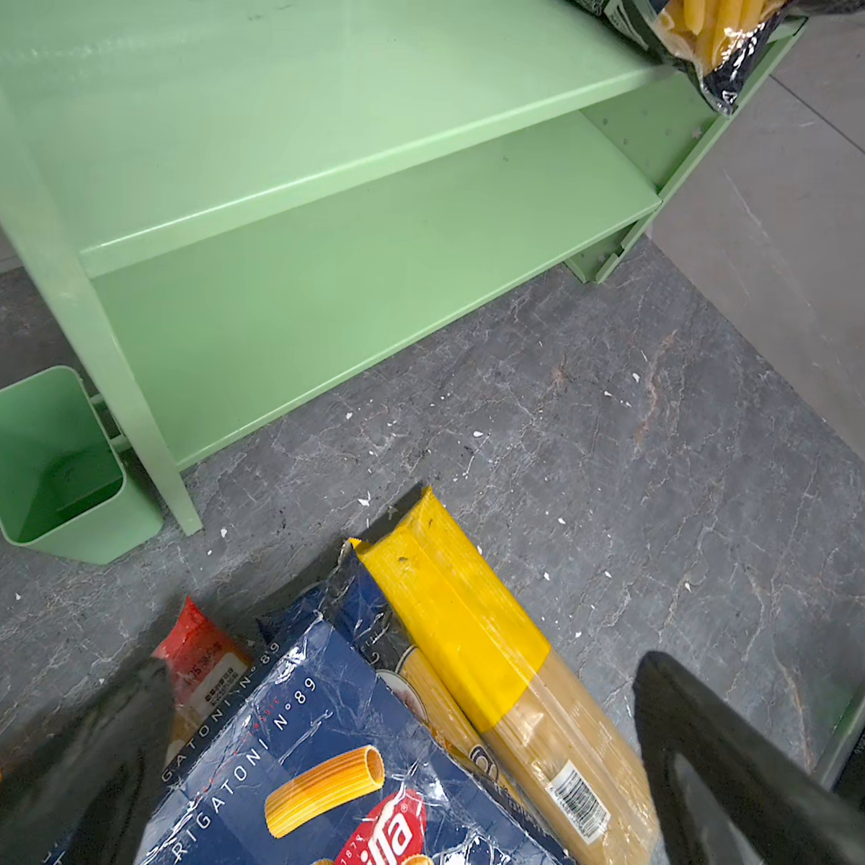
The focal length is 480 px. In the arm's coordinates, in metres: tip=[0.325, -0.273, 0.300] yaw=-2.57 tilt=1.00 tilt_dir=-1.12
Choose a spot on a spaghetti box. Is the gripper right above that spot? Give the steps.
Spaghetti box: at (313, 776)
Where the gripper would land: (332, 704)
Offset right in the picture ≈ -0.007 m
Offset up in the picture ≈ -0.030 m
Picture right, in the arm's axes = (cos(yaw), sin(yaw)) = (cos(-2.57), sin(-2.57)) = (-0.841, -0.541)
Picture up, in the arm's axes = (-sin(yaw), cos(yaw)) = (0.541, -0.841)
Move = offset right × picture right + offset up × picture up = -0.007 × (-0.841, -0.541) + (-0.030) × (0.541, -0.841) = (-0.010, 0.029) m
Target = tip + move = (0.325, -0.273) + (-0.010, 0.029) = (0.315, -0.244) m
Distance to move = √((-0.010)² + 0.029²) = 0.031 m
Lined up (within 0.02 m)? 0.031 ≥ 0.02, so no
